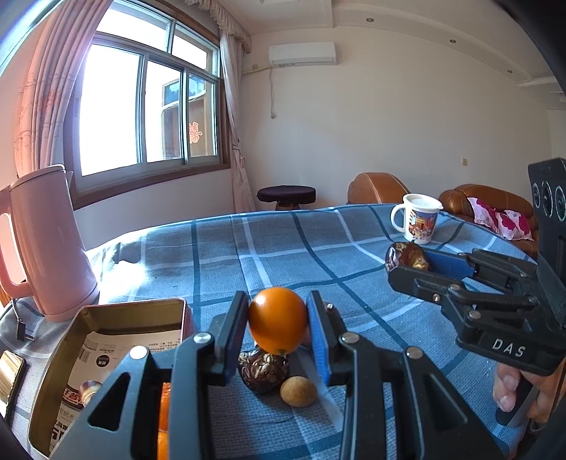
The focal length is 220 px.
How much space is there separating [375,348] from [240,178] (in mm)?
2417

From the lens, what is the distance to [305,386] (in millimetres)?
136

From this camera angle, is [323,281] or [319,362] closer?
[319,362]

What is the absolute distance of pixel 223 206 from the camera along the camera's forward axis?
2238 millimetres

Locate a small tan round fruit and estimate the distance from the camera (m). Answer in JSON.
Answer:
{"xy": [298, 391], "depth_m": 0.133}

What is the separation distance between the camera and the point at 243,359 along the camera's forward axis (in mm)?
159

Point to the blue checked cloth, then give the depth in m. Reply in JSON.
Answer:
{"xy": [319, 248], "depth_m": 0.407}

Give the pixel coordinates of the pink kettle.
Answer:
(46, 241)

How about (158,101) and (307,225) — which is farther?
(158,101)

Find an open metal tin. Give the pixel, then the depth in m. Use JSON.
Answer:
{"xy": [107, 314], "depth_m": 0.187}

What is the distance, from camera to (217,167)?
203.9 cm

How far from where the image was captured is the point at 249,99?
2196mm

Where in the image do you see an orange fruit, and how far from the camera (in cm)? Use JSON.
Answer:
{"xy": [277, 320], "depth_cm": 10.3}

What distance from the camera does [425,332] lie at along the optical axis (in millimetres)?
189

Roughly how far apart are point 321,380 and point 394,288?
4.10 inches

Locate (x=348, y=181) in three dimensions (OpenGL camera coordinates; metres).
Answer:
(0.832, 0.700, -2.345)

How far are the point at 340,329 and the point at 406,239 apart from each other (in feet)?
1.517

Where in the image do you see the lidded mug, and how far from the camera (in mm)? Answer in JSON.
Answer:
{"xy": [419, 218], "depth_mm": 395}

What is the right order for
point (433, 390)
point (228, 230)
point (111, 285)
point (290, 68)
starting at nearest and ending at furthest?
point (433, 390), point (111, 285), point (228, 230), point (290, 68)

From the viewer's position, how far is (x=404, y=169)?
83.19 inches

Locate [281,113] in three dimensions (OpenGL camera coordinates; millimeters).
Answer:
(49, 1497, -2209)

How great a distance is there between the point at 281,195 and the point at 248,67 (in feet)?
5.769

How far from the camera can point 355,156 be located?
221.3 centimetres
